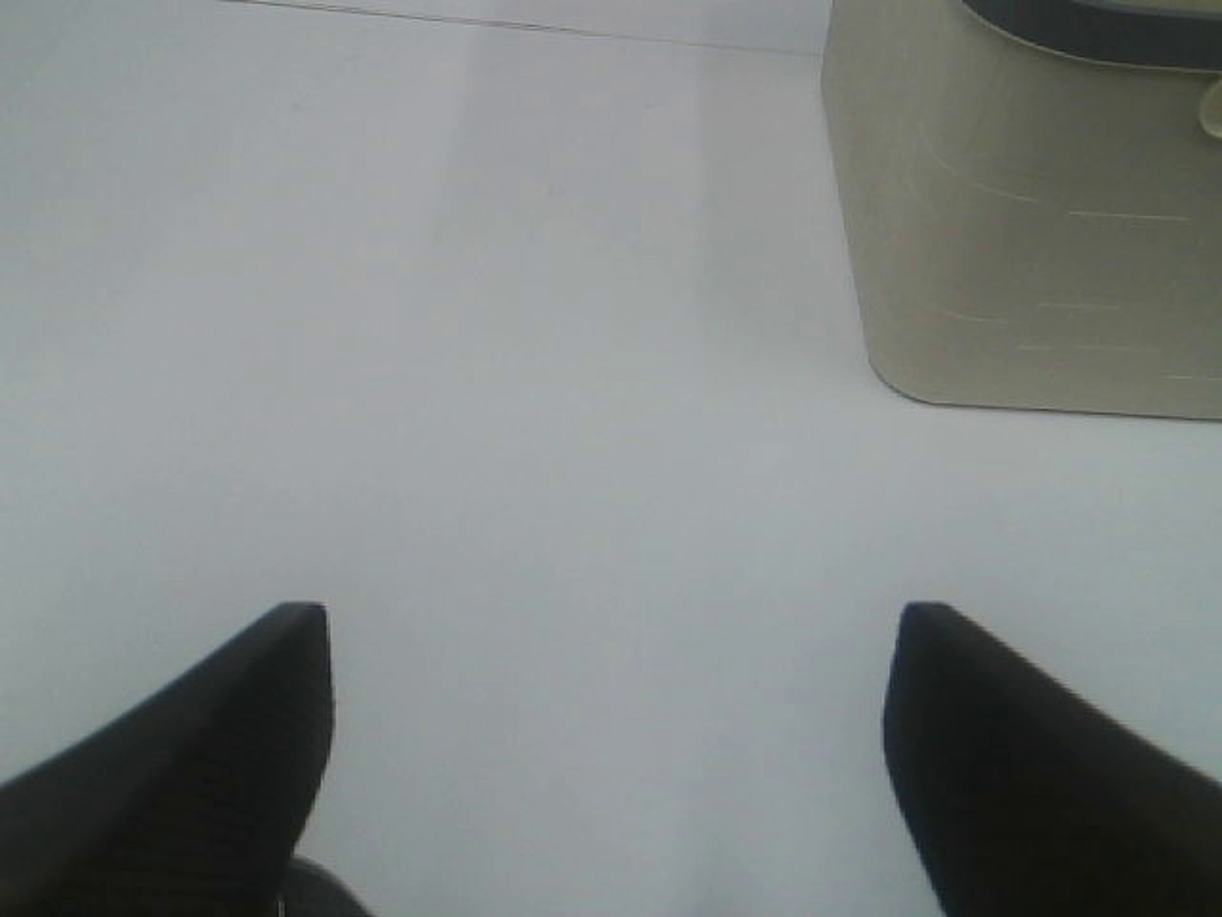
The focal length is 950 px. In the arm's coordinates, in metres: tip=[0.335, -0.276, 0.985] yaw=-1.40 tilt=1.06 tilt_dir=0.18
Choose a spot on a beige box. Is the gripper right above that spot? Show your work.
Beige box: at (1032, 230)
Spot straight below the gripper: below the picture
Offset right in the picture: about 0.169 m
Offset up in the picture: about 0.246 m
Picture right, in the arm's axes = (cos(yaw), sin(yaw)) = (cos(-1.40), sin(-1.40)) = (0.170, -0.985)
Picture up, in the arm's axes = (-sin(yaw), cos(yaw)) = (0.985, 0.170)
Move = offset right * picture right + offset up * picture up = 0.169 * (0.170, -0.985) + 0.246 * (0.985, 0.170) = (0.271, -0.125) m
Goal = tip + move = (0.335, -0.276) + (0.271, -0.125) = (0.606, -0.401) m
Distance to move = sqrt(0.271^2 + (-0.125)^2) = 0.298 m
Lined up (within 0.02 m)? 0.298 >= 0.02, so no
